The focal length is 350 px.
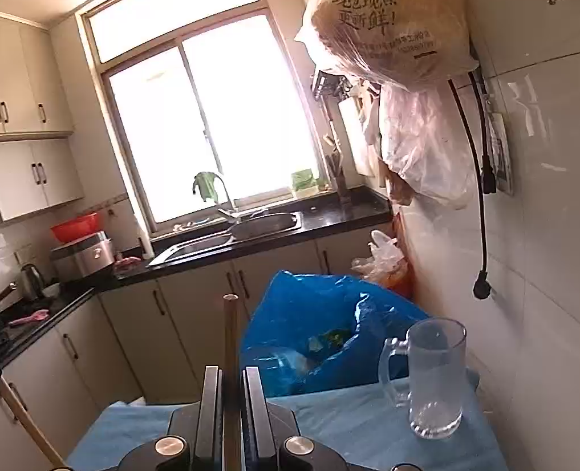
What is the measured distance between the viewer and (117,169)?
194.9cm

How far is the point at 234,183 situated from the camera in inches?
81.46

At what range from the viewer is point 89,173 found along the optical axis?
1.951 m

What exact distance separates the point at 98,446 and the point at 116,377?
1190 mm

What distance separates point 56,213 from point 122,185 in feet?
1.870

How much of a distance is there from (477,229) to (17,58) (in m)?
2.295

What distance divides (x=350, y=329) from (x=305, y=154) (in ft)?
4.433

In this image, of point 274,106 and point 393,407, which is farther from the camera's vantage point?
point 274,106

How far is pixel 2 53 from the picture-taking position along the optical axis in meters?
1.264

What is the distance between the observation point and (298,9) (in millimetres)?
1719

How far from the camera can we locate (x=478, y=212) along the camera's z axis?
1.973ft

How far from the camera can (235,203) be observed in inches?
81.79

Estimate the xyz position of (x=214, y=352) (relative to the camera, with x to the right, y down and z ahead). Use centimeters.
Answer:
(-35.7, 56.4, 159.6)

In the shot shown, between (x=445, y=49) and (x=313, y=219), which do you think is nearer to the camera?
(x=445, y=49)

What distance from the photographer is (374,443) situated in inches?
16.48

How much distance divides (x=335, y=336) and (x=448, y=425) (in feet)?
1.512

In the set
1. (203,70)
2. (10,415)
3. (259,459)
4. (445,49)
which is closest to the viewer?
(259,459)

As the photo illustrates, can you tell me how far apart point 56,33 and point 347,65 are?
2.344m

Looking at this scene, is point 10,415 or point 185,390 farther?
point 185,390

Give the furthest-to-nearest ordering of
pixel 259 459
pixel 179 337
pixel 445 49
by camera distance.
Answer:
pixel 179 337 > pixel 445 49 > pixel 259 459

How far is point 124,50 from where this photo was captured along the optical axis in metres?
1.881

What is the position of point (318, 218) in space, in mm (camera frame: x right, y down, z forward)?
(131, -78, 1608)

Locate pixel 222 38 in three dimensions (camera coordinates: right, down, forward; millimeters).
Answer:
(-348, -1208, 1859)
